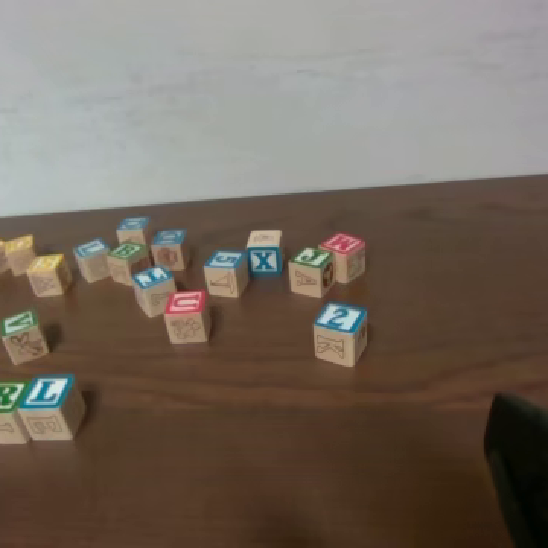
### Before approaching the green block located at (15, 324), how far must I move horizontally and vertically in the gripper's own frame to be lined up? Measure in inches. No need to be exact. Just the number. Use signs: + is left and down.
6, 5

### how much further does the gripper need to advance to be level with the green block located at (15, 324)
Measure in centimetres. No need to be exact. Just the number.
27

